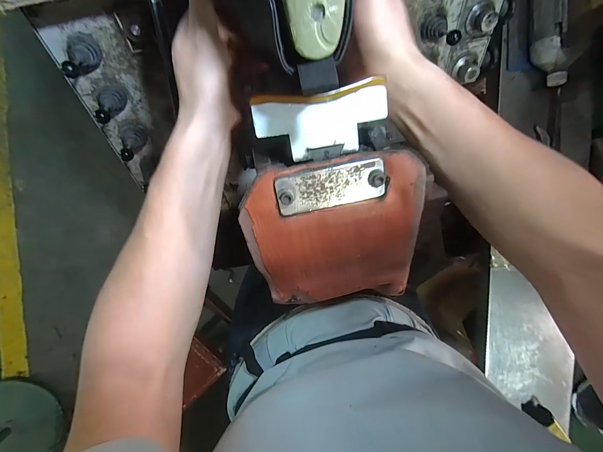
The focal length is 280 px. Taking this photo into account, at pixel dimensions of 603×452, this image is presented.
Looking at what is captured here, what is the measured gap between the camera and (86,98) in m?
0.475

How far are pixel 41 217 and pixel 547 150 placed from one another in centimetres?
192.4

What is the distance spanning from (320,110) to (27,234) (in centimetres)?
179.5

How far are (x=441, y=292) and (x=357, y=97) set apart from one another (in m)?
1.418

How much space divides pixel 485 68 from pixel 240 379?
28.78 inches

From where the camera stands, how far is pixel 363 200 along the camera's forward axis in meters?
0.225

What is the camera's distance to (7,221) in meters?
1.320

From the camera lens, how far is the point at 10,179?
1.332 m

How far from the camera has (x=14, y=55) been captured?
4.234 ft

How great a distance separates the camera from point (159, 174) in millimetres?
238

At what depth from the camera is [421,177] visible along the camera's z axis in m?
0.220

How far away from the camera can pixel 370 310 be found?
36.5 cm

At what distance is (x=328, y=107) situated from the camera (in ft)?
0.688

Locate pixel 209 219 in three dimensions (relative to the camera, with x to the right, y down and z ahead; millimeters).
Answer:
(-86, -6, 266)

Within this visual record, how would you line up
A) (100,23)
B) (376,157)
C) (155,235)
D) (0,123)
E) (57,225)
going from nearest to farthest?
1. (376,157)
2. (155,235)
3. (100,23)
4. (0,123)
5. (57,225)

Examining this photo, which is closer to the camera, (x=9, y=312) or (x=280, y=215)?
(x=280, y=215)

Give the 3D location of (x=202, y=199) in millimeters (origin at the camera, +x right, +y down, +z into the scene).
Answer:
(-89, -23, 254)

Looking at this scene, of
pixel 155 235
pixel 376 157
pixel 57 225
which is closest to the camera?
pixel 376 157

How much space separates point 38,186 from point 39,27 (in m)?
1.387

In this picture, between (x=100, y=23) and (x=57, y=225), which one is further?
(x=57, y=225)

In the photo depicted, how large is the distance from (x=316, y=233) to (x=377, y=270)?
0.088 meters

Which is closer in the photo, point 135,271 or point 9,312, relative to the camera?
point 135,271

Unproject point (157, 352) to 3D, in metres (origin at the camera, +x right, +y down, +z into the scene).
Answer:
(-0.120, 0.106, 0.237)
